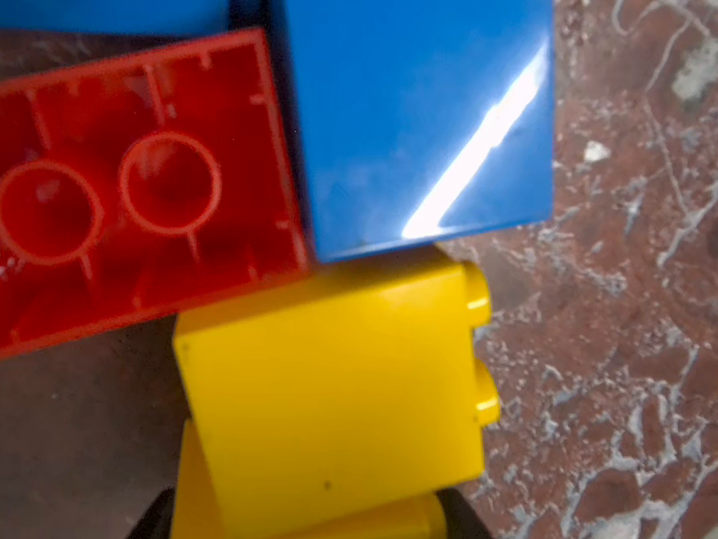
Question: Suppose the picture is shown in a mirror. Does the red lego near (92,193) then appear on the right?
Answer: Yes.

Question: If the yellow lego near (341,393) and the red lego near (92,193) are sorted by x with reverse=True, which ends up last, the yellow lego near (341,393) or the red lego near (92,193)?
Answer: The red lego.

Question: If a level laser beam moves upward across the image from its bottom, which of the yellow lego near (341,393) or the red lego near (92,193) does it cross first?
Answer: The yellow lego.

